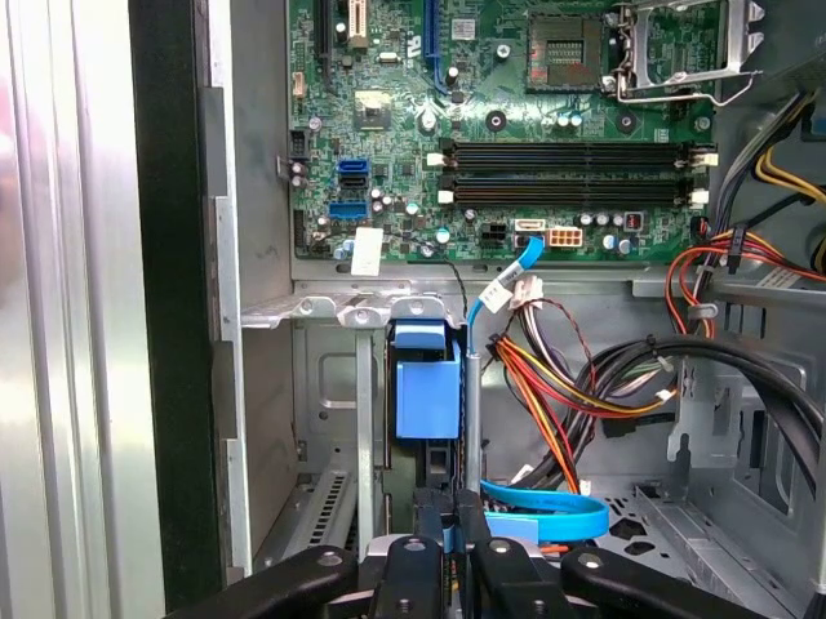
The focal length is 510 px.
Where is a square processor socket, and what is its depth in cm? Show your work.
Position in the image: (565, 41)
Edges: (530, 53), (601, 54)
Span in pixels = sqrt((601 - 530)^2 + (54 - 53)^2) = 71 px
Physical span: about 4.0 cm
Depth = focal length * physical span / span in pixels = 510 * 4.0 / 71 = 28.7 cm
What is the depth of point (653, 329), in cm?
31.8
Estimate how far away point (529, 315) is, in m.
0.299
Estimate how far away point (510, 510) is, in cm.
22.8
